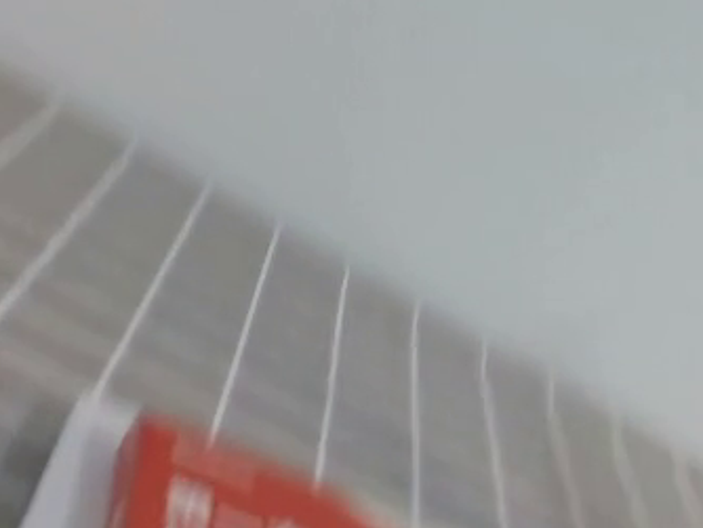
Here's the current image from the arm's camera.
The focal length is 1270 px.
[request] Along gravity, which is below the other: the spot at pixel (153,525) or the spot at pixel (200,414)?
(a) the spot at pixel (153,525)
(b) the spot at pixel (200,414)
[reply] (b) the spot at pixel (200,414)
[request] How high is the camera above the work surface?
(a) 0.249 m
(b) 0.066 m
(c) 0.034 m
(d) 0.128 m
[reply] (a) 0.249 m
